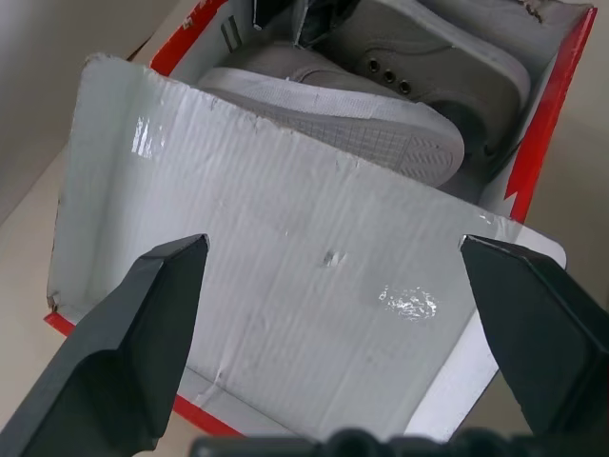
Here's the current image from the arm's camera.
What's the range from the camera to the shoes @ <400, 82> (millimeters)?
220 mm
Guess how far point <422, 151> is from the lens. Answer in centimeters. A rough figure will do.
20 cm
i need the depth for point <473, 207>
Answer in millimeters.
152 mm
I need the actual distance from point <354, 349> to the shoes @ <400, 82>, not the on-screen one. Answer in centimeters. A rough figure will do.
15 cm
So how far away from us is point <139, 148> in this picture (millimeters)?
201 mm
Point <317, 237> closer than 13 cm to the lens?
No
